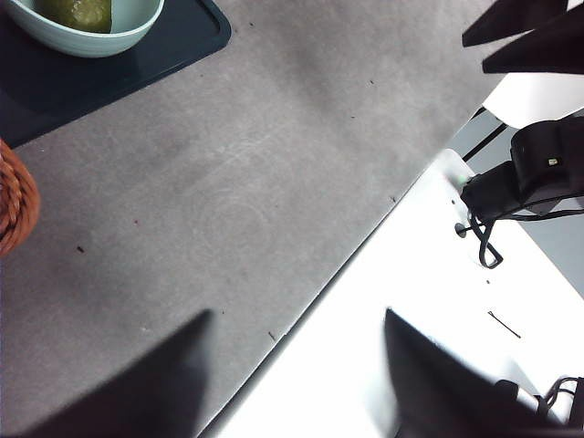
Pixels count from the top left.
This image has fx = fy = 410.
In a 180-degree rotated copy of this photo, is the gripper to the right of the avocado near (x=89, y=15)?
no
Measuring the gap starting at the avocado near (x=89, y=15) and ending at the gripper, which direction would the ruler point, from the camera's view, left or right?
right
